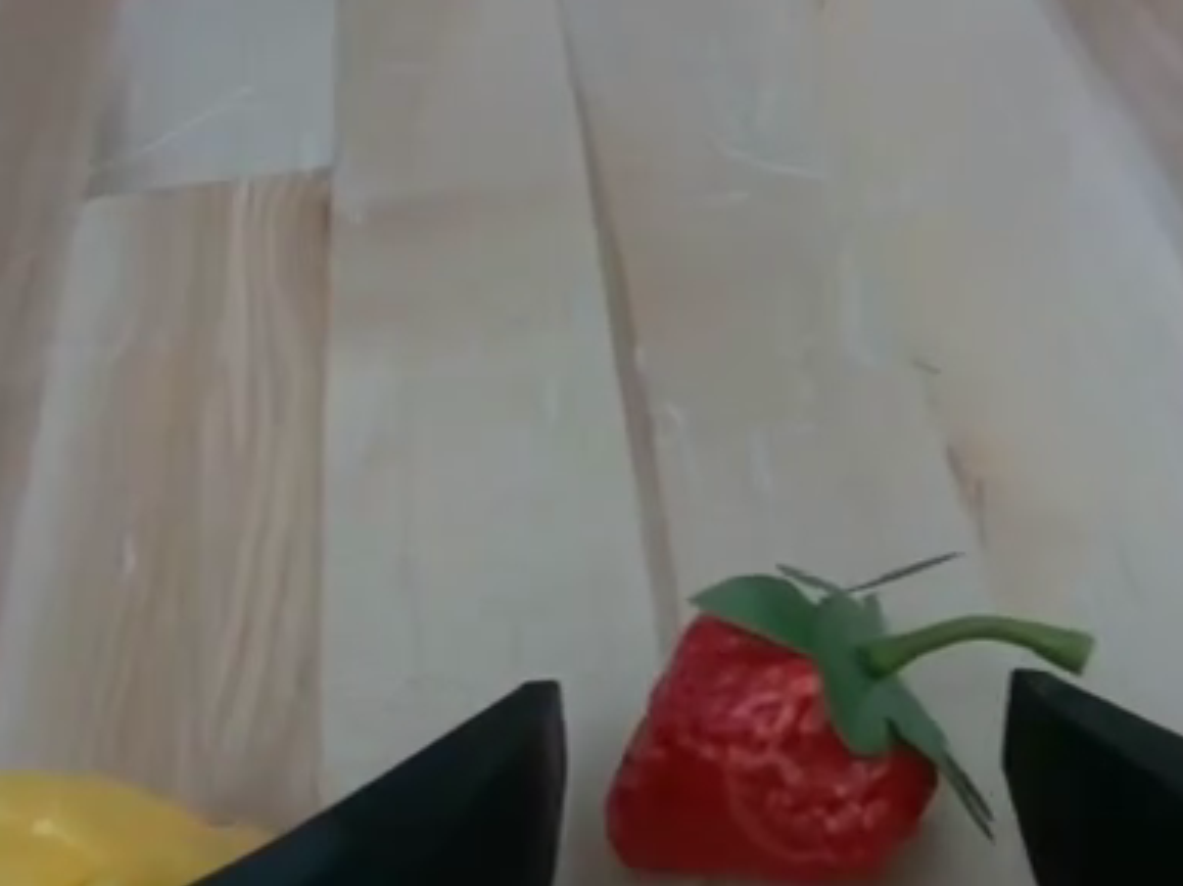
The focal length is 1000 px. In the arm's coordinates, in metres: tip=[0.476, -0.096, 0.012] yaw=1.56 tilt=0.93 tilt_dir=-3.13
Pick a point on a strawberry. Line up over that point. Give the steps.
Strawberry: pixel (776, 755)
Going straight down, the gripper lands at: (779, 719)
Error right in the picture ≈ -0.002 m
Error up in the picture ≈ -0.008 m
Picture right, in the arm's axes = (cos(yaw), sin(yaw)) = (cos(1.56), sin(1.56)) = (0.011, 1.000)
Picture up, in the arm's axes = (-sin(yaw), cos(yaw)) = (-1.000, 0.011)
Move = error right × picture right + error up × picture up = -0.002 × (0.011, 1.000) + (-0.008) × (-1.000, 0.011) = (0.008, -0.002) m
Goal = tip + move = (0.476, -0.096) + (0.008, -0.002) = (0.484, -0.098) m
Length of the move = √(0.008² + (-0.002)²) = 0.008 m
Lined up before the move (within 0.02 m)? 0.008 < 0.02, so yes
